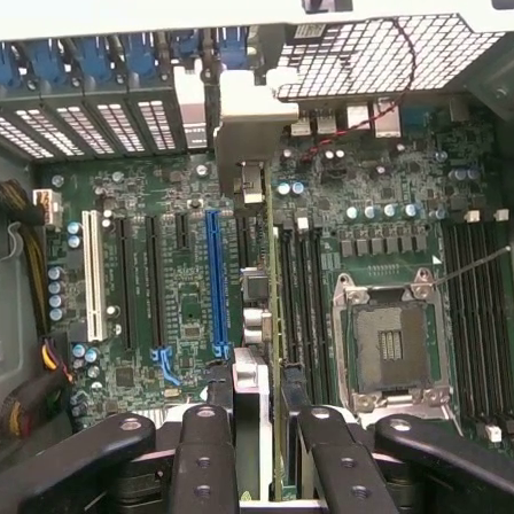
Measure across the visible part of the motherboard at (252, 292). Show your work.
Real size ~ 31.3 cm
Endpoints: (51, 310), (507, 270)
Apparent size = sqrt((507 - 51)**2 + (310 - 270)**2) = 458 px
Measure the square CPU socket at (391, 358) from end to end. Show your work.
Real size ~ 5.7 cm
Endpoints: (388, 304), (394, 389)
Apparent size = sqrt((394 - 388)**2 + (389 - 304)**2) = 85 px
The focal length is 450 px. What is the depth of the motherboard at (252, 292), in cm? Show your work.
Depth = focal length * real size / apparent size = 450 * 31.3 / 458 = 30.8 cm
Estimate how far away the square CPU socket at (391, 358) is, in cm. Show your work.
Depth = focal length * real size / apparent size = 450 * 5.7 / 85 = 30.2 cm
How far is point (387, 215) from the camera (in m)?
0.309
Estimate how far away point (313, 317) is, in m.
0.305
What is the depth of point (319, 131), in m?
0.302
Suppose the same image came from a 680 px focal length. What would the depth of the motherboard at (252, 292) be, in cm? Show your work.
Depth = focal length * real size / apparent size = 680 * 31.3 / 458 = 46.5 cm
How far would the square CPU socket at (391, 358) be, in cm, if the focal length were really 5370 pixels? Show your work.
Depth = focal length * real size / apparent size = 5370 * 5.7 / 85 = 360.1 cm
